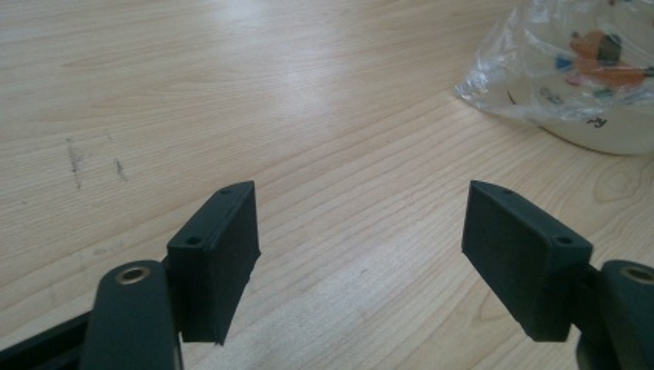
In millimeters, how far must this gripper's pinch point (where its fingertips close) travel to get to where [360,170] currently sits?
96

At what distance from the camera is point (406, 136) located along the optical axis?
0.231m

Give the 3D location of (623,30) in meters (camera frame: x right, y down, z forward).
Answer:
(0.173, -0.089, 0.192)

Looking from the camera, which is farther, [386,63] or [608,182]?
[386,63]

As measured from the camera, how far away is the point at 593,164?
235 mm

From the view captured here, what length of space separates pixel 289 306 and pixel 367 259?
1.79 inches

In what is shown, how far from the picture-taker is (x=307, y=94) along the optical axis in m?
0.248

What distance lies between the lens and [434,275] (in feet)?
0.552

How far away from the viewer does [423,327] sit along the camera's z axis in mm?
151

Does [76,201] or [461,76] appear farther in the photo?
[461,76]

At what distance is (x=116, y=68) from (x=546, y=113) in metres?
0.314

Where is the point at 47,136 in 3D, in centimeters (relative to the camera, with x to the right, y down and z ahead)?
(-16.6, -2.9, 19.7)

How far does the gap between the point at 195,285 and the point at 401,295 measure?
0.118m

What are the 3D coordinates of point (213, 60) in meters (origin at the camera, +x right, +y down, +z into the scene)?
(-0.088, -0.097, 0.262)

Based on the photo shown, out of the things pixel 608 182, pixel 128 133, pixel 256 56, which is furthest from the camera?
pixel 256 56

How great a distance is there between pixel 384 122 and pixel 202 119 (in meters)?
0.124

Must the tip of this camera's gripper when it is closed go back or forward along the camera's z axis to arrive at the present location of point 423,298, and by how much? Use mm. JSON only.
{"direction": "forward", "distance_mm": 48}

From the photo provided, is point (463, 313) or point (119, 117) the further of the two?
point (119, 117)

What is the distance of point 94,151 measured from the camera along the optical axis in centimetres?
19.3

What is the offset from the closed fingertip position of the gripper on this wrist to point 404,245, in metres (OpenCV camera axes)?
(0.031, 0.026, 0.065)

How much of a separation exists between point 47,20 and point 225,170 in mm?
229

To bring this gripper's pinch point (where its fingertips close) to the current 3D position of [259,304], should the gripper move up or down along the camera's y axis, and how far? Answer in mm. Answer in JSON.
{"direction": "down", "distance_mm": 48}

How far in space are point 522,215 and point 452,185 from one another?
0.135 m

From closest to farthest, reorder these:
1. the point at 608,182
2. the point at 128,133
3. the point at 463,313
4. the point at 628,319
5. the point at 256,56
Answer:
1. the point at 628,319
2. the point at 463,313
3. the point at 128,133
4. the point at 608,182
5. the point at 256,56

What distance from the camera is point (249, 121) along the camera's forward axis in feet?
0.733

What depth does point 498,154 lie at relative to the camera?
23.0cm

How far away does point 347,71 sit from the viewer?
0.272m
